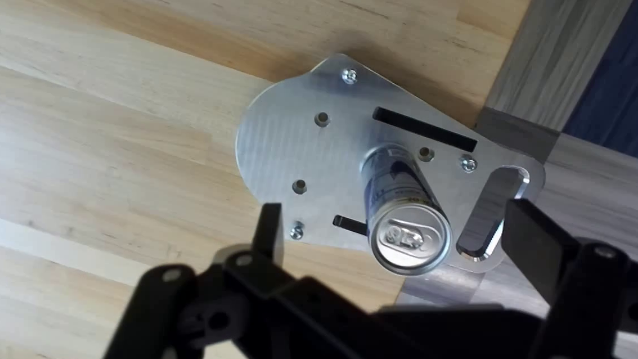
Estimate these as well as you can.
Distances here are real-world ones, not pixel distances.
Point column 326, row 252 and point column 121, row 284: distance?
Answer:
9.4 inches
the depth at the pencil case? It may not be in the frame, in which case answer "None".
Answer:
None
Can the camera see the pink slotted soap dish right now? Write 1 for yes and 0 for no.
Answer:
0
Estimate the distance between the camera and point column 495, row 14.
Answer:
13.9 inches
Give the pixel coordinates of a can. It may not be in the frame, in which case answer "None".
Answer:
column 408, row 239
